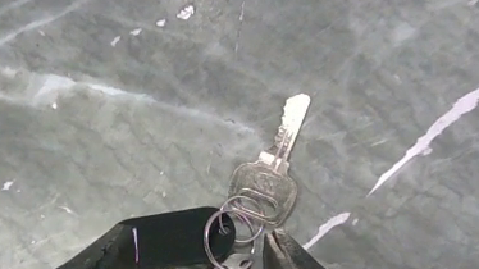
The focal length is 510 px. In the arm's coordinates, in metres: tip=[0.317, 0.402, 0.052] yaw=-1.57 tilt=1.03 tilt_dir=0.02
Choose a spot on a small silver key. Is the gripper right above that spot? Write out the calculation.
Small silver key: pixel (264, 190)
Going straight down, the gripper lands at: (213, 237)
Gap right in the image ≈ 0.019 m
Gap up in the image ≈ 0.018 m
Image right, in the arm's axes = (cos(yaw), sin(yaw)) = (cos(-1.57), sin(-1.57)) = (0.001, -1.000)
Image up, in the arm's axes = (-sin(yaw), cos(yaw)) = (1.000, 0.001)
Move = gap right * image right + gap up * image up = 0.019 * (0.001, -1.000) + 0.018 * (1.000, 0.001) = (0.018, -0.019) m
Target = tip + move = (0.317, 0.402) + (0.018, -0.019) = (0.335, 0.383) m
Distance to move = sqrt(0.018^2 + (-0.019)^2) = 0.026 m
Lined up (within 0.02 m)? 0.026 >= 0.02, so no
